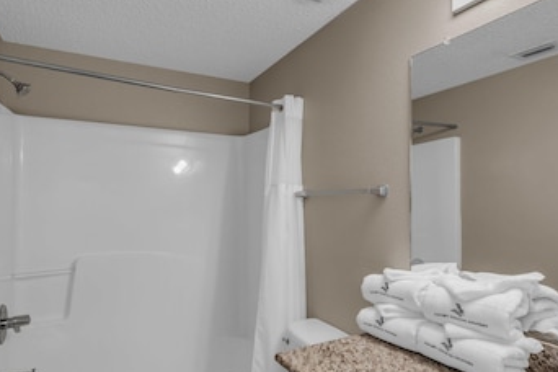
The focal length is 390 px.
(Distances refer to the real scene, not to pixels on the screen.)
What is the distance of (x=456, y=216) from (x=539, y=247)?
0.28 metres

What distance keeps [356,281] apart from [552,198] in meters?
0.90

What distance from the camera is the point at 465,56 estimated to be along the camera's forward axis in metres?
1.28

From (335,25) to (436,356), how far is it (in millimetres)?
1539

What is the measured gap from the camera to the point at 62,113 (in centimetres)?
239

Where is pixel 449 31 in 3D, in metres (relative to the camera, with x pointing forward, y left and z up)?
(1.34, -0.59, 0.52)

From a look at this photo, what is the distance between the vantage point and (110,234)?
2370mm

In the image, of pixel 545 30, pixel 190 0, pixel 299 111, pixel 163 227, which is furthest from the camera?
pixel 163 227

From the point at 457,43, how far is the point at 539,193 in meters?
0.57

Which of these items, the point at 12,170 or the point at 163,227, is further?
the point at 163,227

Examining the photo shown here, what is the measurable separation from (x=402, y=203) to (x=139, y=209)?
1.65m

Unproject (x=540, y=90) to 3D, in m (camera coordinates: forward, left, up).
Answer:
(1.07, -0.73, 0.26)

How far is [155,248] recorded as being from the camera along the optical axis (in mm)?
2476

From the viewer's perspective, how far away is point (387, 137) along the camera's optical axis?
1.58 meters

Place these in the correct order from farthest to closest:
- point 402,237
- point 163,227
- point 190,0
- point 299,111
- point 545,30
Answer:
point 163,227 → point 299,111 → point 190,0 → point 402,237 → point 545,30

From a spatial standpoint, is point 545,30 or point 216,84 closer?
point 545,30

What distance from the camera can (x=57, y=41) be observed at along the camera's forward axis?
2.24 m

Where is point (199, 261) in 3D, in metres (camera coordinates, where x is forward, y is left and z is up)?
(2.59, 0.52, -0.51)

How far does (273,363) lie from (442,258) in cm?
110

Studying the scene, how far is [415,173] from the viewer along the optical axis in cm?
143

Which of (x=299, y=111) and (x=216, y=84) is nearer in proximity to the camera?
(x=299, y=111)

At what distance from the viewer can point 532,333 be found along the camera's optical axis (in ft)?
3.38

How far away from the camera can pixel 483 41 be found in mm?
1225
